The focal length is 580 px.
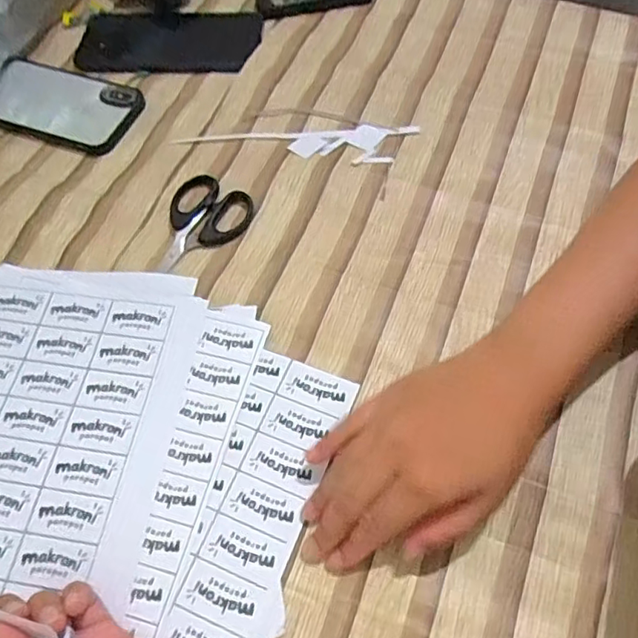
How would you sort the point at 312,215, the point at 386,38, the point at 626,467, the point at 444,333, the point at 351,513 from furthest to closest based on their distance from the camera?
the point at 386,38
the point at 312,215
the point at 444,333
the point at 626,467
the point at 351,513

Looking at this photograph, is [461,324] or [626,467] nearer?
[626,467]

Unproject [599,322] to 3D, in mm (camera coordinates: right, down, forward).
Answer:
(148, 2, 297)

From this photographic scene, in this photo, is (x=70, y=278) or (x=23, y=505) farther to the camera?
(x=70, y=278)

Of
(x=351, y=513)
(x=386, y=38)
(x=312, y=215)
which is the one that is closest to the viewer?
(x=351, y=513)

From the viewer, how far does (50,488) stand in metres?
0.355

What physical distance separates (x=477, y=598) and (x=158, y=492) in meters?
0.193

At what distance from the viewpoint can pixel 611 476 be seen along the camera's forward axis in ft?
1.096

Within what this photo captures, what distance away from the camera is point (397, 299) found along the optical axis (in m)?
0.403

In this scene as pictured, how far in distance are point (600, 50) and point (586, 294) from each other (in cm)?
33.9

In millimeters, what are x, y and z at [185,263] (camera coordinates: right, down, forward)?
(-97, -40, 425)

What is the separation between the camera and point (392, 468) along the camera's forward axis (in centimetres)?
29.2

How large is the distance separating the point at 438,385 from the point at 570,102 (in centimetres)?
32.9

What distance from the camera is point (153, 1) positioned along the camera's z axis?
0.572m

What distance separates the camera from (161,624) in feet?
1.044

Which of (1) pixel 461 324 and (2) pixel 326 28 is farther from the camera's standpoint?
(2) pixel 326 28

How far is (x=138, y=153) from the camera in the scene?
1.567 feet

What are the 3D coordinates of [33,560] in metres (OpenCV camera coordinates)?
(-0.163, 0.138, 0.338)

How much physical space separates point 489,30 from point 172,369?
1.419 ft

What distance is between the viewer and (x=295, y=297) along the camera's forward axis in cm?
40.8

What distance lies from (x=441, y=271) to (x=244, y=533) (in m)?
0.218

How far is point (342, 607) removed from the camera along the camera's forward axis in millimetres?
316
